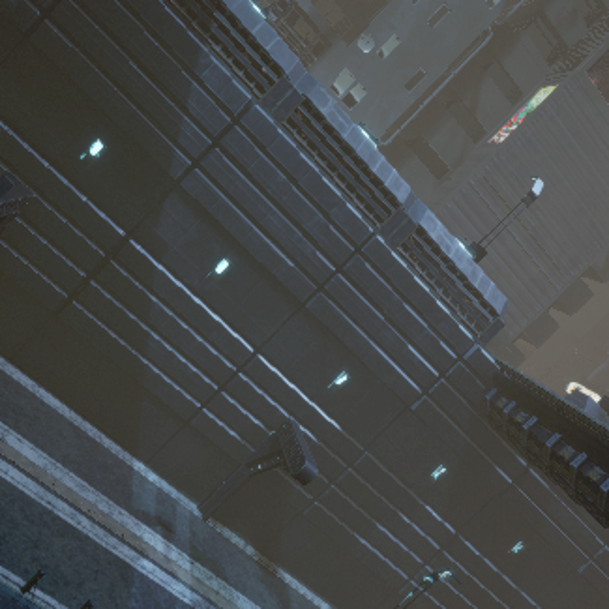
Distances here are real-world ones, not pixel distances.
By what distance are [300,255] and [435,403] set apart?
8.17 metres

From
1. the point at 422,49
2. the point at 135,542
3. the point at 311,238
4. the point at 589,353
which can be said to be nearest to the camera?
the point at 135,542

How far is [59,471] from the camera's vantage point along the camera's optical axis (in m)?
17.1

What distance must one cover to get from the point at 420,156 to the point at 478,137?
3.73 m

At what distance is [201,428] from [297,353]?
14.6 ft

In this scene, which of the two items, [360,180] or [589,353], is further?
[589,353]

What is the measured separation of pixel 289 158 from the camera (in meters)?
20.2

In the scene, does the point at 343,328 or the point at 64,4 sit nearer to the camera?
the point at 64,4

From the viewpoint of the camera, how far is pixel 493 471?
24.7 m

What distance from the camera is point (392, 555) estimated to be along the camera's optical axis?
24.7 meters

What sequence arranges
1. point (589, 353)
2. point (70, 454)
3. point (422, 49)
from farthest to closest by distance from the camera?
1. point (589, 353)
2. point (422, 49)
3. point (70, 454)

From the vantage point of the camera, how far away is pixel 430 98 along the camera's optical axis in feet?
110

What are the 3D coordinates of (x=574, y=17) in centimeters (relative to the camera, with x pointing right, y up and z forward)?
(1533, 1623, 3549)

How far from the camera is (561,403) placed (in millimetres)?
20397

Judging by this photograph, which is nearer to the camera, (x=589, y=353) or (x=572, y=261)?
(x=572, y=261)

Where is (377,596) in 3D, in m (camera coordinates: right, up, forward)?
(3.12, -12.62, 25.27)

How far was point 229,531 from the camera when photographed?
22.9 meters

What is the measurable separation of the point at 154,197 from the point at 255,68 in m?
5.36

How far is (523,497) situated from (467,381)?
20.4 feet

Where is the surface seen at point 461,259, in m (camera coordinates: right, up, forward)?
(5.95, 1.65, 23.07)

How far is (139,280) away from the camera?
795 inches

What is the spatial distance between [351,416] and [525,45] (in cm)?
2505

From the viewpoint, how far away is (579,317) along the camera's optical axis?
209 feet
